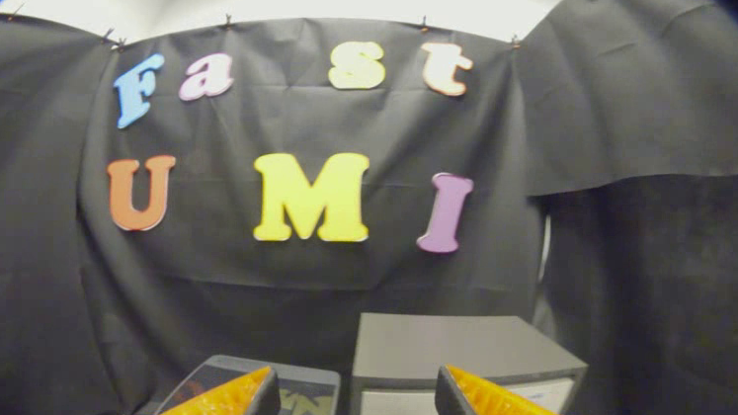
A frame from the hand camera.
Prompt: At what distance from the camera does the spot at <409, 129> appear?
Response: 84.2 cm or so.

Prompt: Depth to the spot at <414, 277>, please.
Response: The depth is 84.2 cm.

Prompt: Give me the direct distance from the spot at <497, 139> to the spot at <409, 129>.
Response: Estimated: 29.1 cm.

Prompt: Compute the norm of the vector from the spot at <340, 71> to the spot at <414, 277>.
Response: Roughly 70.3 cm in a straight line.

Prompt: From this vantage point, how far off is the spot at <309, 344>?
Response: I'd estimate 80.0 cm.

